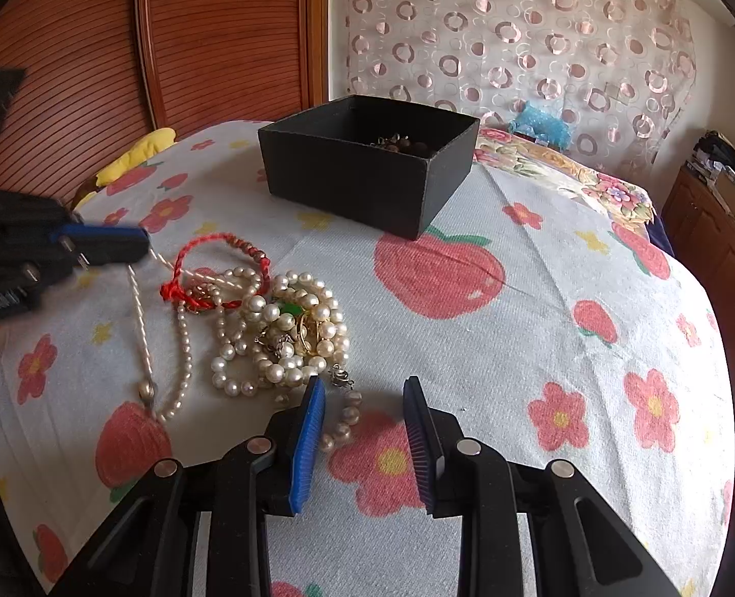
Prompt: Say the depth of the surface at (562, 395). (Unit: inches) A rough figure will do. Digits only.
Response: 5

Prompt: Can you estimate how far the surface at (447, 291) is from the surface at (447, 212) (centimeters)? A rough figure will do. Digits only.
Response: 8

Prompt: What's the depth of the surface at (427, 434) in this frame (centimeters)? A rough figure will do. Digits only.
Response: 8

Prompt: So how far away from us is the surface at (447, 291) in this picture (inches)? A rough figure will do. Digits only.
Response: 7

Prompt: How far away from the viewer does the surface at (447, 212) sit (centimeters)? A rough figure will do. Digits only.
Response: 22

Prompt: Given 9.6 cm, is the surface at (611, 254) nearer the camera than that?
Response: No.

